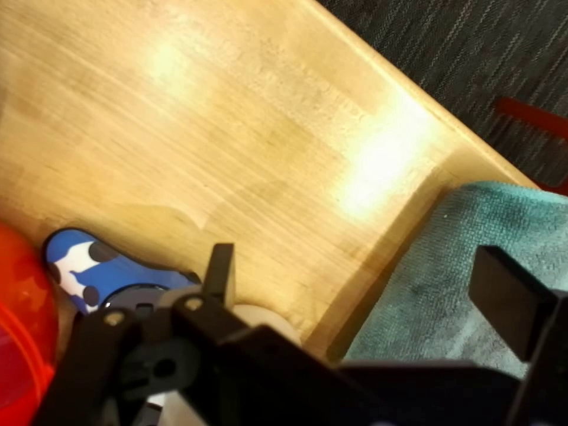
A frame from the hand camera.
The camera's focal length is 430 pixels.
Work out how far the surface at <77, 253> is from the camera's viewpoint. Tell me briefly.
23.5 centimeters or so.
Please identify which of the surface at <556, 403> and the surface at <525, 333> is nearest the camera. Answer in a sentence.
It looks like the surface at <556, 403> is nearer.
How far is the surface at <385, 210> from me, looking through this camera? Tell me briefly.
27.1 centimeters or so.
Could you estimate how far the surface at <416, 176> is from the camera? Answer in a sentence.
The depth is 26.3 centimeters.
